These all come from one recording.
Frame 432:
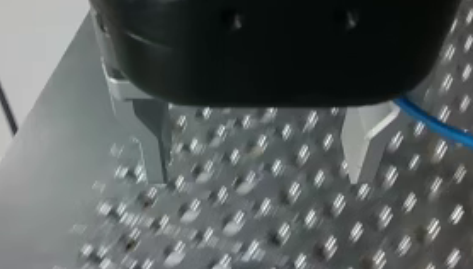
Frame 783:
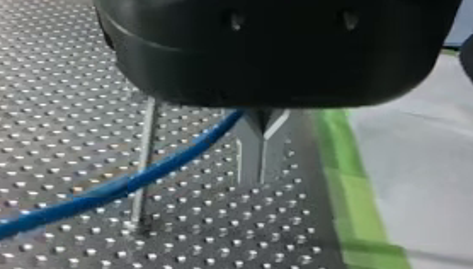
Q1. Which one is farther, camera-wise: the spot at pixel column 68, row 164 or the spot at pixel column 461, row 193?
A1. The spot at pixel column 461, row 193 is the more distant one.

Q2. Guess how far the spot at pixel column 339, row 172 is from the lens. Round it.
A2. Maybe 47 centimetres.

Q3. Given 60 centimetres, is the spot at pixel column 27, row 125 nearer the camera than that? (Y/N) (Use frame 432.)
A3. Y.

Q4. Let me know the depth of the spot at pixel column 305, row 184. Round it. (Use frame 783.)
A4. I'd say 44 centimetres.

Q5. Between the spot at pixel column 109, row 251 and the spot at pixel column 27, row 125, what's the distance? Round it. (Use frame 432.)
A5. Around 8 centimetres.

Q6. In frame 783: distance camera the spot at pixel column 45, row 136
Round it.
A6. Around 43 centimetres.

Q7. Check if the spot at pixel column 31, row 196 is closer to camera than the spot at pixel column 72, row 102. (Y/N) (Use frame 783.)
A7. Y.

